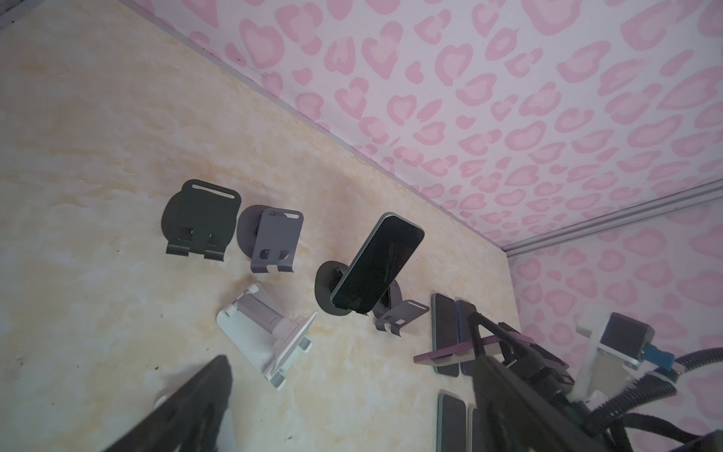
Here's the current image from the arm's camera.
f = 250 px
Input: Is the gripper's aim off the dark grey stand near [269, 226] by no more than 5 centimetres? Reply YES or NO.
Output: NO
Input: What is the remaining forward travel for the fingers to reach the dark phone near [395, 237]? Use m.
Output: Close to 0.218 metres.
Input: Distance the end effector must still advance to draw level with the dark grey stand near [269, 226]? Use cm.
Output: 23.2 centimetres ahead.
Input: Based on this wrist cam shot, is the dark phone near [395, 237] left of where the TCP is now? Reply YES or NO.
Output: NO
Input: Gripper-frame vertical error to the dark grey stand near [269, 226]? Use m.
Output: It's 0.060 metres down.
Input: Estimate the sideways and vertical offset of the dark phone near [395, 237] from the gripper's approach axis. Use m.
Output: Move the gripper 0.059 metres right and 0.069 metres down.
